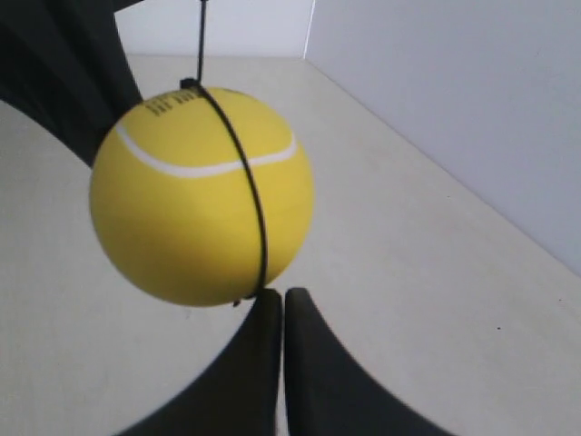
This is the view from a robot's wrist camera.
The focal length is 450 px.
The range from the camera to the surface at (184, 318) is 33 centimetres.
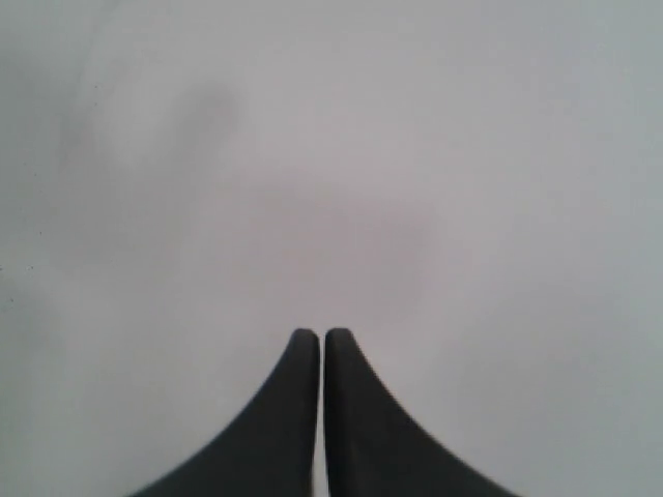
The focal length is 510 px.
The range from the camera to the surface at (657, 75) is 75 centimetres.
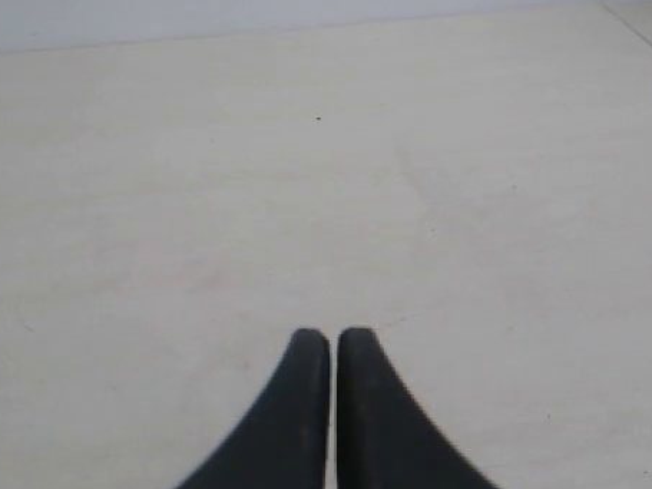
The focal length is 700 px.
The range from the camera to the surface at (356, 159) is 48 centimetres.
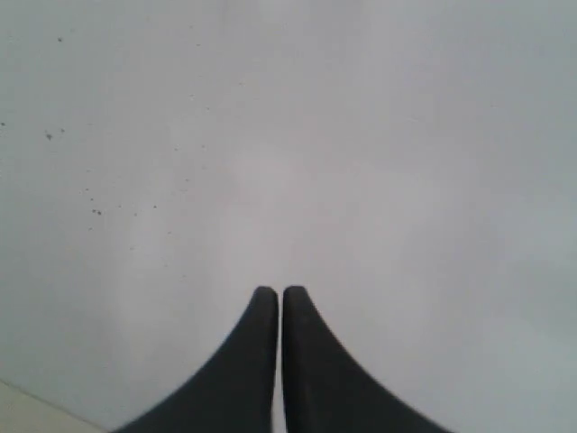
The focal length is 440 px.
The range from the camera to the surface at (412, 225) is 50 centimetres.
